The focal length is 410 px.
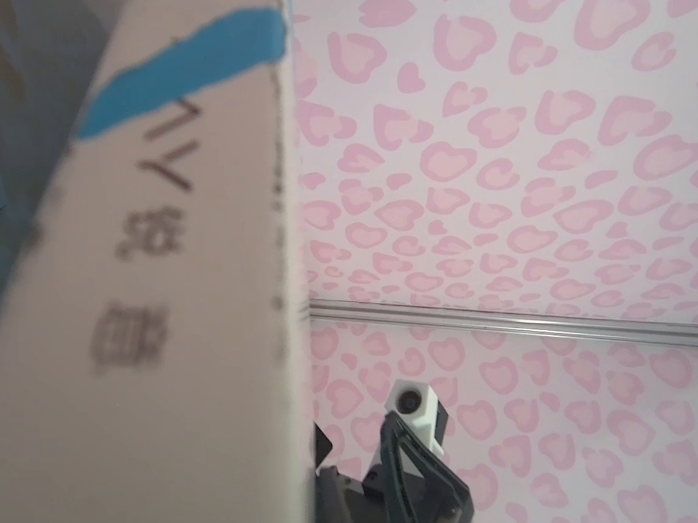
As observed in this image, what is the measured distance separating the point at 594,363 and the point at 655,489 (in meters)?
0.20

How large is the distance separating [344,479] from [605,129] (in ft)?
1.58

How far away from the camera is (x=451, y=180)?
0.60 meters

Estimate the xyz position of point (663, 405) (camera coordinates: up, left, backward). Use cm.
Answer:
(-24.9, -57.2, -82.3)

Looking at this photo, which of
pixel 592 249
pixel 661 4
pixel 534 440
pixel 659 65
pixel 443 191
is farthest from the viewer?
pixel 534 440

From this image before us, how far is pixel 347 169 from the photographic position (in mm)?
586

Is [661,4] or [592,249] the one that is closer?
[661,4]

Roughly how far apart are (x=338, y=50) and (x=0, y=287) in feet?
1.27

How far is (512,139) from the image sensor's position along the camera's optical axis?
0.54 m

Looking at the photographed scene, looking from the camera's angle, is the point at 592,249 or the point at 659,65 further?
the point at 592,249

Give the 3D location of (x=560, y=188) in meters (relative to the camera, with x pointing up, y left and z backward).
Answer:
(0.094, -0.289, -0.601)

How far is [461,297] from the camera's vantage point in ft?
2.80

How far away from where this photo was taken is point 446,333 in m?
0.90

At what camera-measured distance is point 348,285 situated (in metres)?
0.85

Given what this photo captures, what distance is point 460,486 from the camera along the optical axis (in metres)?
0.25

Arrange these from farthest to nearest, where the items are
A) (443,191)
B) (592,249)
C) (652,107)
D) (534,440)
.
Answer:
1. (534,440)
2. (592,249)
3. (443,191)
4. (652,107)

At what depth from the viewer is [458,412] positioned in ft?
2.70

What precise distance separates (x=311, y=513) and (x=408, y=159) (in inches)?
20.78

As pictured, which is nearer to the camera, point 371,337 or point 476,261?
point 476,261

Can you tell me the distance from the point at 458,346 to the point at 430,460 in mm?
667

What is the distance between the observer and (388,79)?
471mm

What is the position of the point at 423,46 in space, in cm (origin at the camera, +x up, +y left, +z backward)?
(21.2, -7.5, -43.9)

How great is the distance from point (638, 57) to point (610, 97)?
0.04 m
